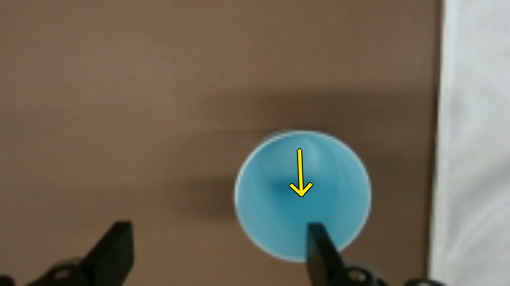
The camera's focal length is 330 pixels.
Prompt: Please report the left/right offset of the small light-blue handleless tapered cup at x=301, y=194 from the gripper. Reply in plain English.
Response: Maybe 0.059 m to the right.

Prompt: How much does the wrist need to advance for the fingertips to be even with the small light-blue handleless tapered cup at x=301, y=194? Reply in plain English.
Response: Looks like 0.098 m.

